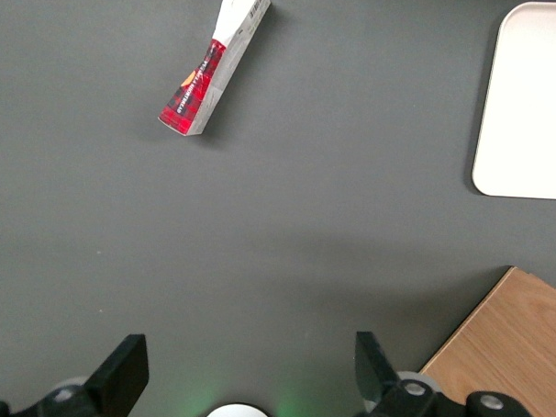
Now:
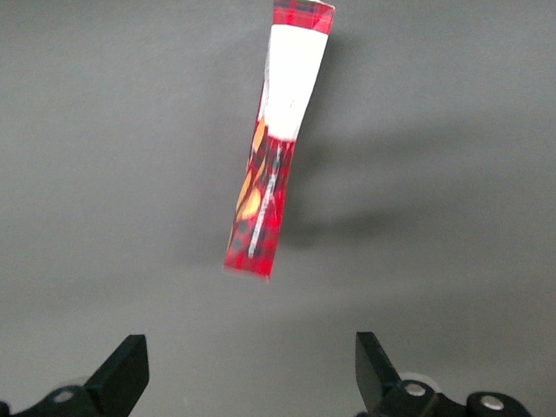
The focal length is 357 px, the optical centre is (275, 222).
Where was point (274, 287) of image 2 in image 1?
[192, 175]
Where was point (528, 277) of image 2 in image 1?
[367, 223]
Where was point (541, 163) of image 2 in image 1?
[389, 141]
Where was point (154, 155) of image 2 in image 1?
[139, 48]
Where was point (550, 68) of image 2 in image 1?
[404, 80]
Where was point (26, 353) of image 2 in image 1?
out of view
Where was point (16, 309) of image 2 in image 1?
out of view
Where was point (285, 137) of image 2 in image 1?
[220, 41]
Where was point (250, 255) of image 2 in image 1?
[178, 113]
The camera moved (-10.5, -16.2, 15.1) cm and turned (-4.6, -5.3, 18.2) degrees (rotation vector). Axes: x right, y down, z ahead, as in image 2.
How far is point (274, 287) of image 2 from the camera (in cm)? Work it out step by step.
In image 1: (192, 175)
Lens distortion: small
With the camera's turn undone = (192, 175) rotated by (4.6, 5.3, -18.2) degrees = (210, 170)
Parallax in y = 170 - 287 = -117 px
Pixels from centre = 170 - 222 = -52 px
Depth = (focal length * move down - pixels from centre * move ahead) / parallax = (357 * (-16.2) - (-52) * 15.1) / (-117) = (-5783.4 - (-785.2)) / (-117) = -4998.2 / (-117) = 42.7 cm
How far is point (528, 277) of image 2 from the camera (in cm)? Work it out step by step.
In image 1: (367, 223)
Lens distortion: small
With the camera's turn undone = (367, 223) rotated by (4.6, 5.3, -18.2) degrees = (394, 159)
Parallax in x = 394 - 528 = -134 px
Pixels from centre = 394 - 275 = 119 px
Depth = (focal length * move right - pixels from centre * move ahead) / parallax = (357 * (-10.5) - 119 * 15.1) / (-134) = (-3748.5 - 1796.9) / (-134) = -5545.4 / (-134) = 41.4 cm
